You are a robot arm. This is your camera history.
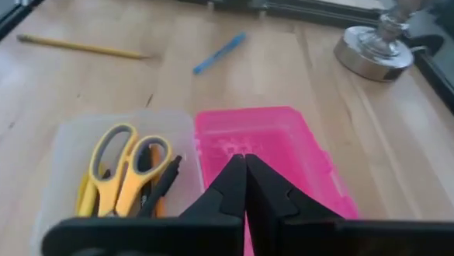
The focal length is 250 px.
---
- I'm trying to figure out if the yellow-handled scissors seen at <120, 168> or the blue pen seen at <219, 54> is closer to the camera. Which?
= yellow-handled scissors
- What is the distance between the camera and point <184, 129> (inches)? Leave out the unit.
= 10.9
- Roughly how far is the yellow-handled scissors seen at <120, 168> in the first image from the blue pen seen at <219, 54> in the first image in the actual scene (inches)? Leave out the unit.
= 10.1
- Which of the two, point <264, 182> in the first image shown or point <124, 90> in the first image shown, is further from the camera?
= point <124, 90> in the first image shown
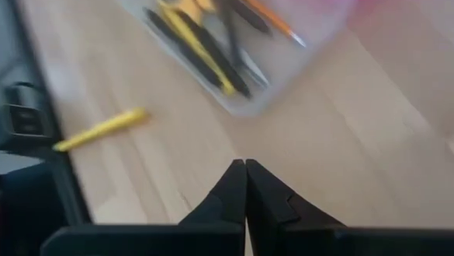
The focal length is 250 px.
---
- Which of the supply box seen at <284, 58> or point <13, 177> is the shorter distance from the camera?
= supply box seen at <284, 58>
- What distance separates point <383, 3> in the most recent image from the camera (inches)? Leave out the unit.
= 8.3
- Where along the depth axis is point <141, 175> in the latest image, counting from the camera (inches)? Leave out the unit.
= 10.5
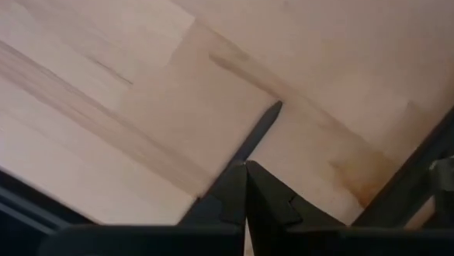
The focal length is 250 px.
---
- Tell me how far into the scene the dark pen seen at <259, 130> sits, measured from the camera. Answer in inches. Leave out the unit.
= 8.1
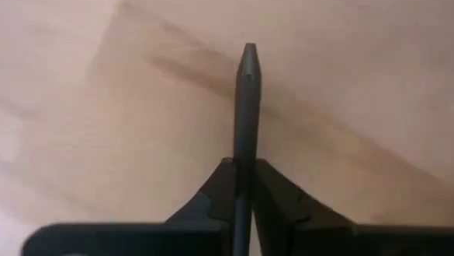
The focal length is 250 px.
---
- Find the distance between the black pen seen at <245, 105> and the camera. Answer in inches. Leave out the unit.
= 3.8
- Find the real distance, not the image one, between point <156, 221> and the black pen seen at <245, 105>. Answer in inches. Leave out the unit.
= 3.1
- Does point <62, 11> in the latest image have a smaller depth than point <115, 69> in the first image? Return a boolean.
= true
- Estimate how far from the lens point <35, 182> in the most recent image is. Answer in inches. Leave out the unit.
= 4.9
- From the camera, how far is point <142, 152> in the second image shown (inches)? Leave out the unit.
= 10.7
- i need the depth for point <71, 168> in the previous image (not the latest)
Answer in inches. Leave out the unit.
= 8.3
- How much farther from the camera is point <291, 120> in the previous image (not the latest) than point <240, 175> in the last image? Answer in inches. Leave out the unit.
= 4.1
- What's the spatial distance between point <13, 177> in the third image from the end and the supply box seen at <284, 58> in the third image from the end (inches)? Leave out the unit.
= 14.6
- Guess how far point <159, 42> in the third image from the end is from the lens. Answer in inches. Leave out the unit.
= 11.0
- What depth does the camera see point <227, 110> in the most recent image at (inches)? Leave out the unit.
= 4.6
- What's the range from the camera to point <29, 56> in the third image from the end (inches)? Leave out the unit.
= 13.9
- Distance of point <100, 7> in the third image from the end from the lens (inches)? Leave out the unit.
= 12.6
